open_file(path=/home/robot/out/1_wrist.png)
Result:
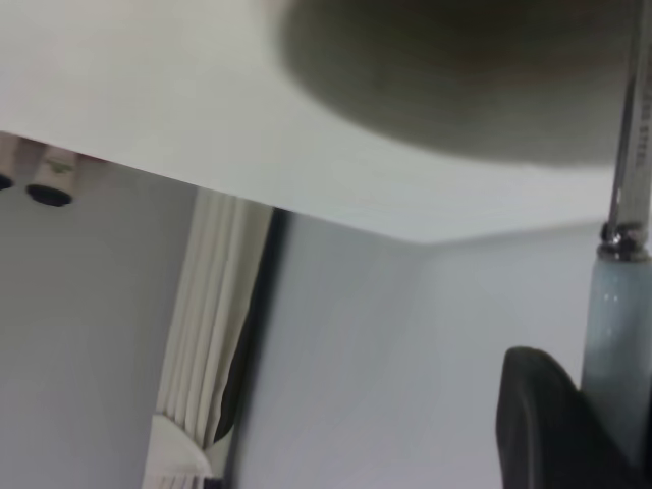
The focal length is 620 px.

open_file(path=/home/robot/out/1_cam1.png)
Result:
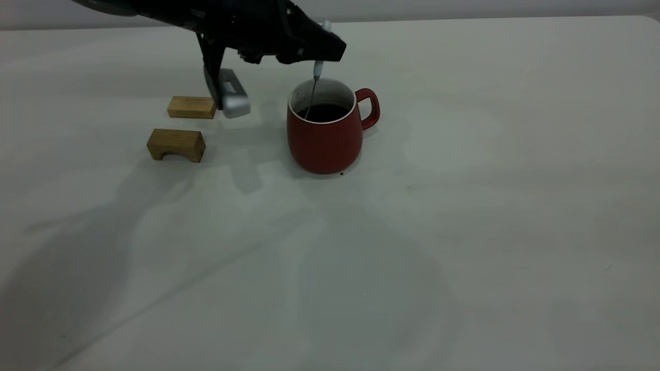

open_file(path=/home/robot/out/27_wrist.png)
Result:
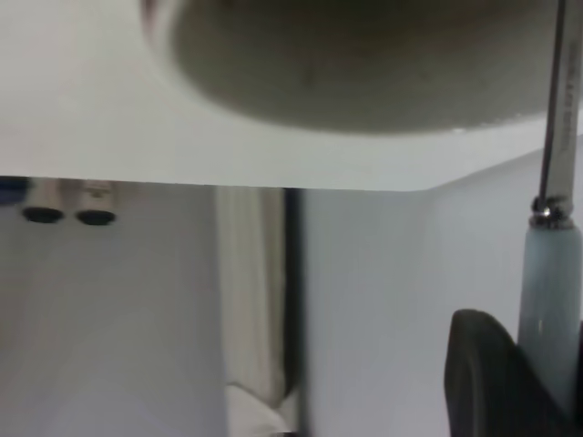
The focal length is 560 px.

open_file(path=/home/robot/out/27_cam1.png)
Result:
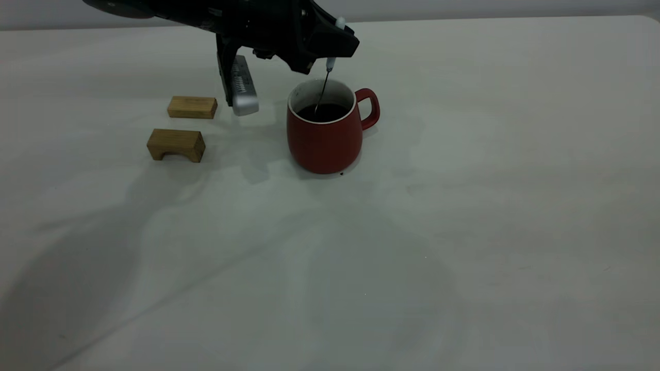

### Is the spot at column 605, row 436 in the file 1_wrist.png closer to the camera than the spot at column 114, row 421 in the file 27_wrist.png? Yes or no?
yes

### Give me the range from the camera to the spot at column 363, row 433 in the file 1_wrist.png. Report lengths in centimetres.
73.3cm

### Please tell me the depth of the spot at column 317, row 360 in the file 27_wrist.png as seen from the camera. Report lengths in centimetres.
106.7cm

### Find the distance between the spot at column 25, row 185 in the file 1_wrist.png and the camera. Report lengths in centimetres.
128.9cm

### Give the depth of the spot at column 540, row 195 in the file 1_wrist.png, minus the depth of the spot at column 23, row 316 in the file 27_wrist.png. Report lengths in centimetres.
-82.6cm

